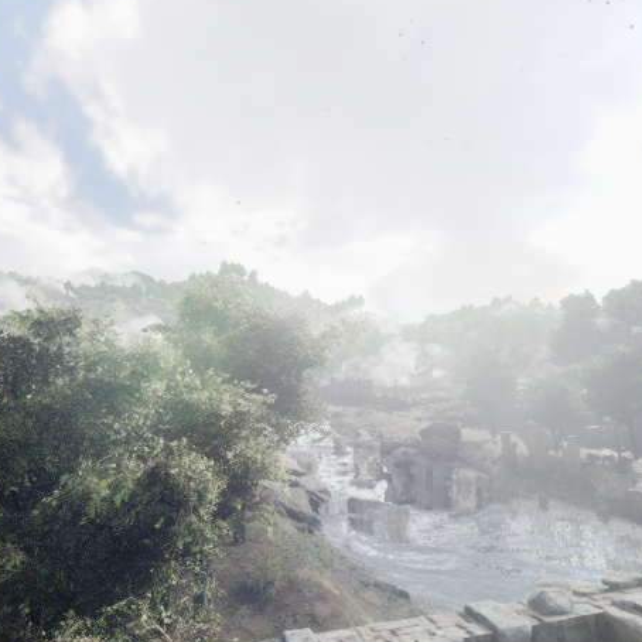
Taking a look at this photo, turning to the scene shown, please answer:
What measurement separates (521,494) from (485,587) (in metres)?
17.5

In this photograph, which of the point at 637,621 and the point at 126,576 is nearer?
the point at 637,621

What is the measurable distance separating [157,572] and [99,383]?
155 inches

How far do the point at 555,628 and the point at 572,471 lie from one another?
142 ft

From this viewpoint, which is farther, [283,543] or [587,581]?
[587,581]

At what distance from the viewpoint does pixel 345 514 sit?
42.1m

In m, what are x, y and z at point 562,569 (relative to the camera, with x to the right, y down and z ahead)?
(17.44, 17.65, 32.70)

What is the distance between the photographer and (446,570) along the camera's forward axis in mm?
32289

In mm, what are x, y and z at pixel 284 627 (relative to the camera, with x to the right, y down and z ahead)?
(-1040, 10035, 16272)

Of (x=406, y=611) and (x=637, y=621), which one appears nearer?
(x=637, y=621)

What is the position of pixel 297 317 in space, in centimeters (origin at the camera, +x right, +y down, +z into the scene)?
(-96, -23, 2152)

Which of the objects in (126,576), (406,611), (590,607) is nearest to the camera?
(590,607)

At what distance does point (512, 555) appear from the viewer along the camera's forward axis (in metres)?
35.8

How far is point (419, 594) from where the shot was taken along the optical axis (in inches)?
1053

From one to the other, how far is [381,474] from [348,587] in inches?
1318

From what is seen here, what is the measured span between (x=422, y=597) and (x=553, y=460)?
2985 centimetres

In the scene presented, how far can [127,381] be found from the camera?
30.5 ft

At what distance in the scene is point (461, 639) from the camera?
5.52 metres

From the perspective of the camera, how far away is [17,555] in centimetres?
704

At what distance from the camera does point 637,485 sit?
123 ft

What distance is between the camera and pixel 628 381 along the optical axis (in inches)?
2009

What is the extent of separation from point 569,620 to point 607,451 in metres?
59.8

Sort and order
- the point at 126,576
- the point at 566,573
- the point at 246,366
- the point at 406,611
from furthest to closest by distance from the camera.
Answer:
the point at 566,573, the point at 406,611, the point at 246,366, the point at 126,576
